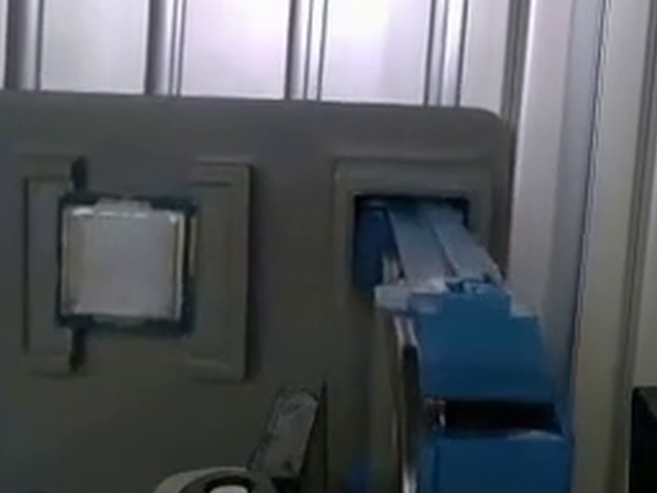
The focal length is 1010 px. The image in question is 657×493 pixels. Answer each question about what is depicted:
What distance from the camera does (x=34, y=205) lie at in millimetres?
277

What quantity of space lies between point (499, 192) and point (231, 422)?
0.326ft

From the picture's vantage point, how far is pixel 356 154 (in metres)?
0.276

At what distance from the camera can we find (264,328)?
287mm

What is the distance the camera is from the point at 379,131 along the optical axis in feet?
0.908

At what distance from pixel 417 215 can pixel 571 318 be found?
78 mm

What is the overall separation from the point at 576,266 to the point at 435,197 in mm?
50

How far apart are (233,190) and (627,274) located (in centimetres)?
11.5

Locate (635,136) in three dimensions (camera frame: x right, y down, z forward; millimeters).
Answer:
(87, -31, 281)

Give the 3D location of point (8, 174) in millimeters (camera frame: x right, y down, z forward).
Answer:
(-86, -20, 280)

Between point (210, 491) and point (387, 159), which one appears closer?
point (210, 491)

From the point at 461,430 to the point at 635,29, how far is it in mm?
178

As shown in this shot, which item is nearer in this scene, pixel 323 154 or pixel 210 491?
pixel 210 491

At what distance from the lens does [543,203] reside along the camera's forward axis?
0.286 meters

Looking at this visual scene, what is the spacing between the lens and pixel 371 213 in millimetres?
273

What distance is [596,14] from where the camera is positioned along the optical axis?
27.5 centimetres

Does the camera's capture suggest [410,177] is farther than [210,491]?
Yes

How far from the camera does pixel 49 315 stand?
0.282 metres

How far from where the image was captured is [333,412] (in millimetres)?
292

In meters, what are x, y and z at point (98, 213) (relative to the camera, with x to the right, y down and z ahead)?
(-0.061, -0.009, 0.273)

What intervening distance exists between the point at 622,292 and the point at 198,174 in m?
0.125
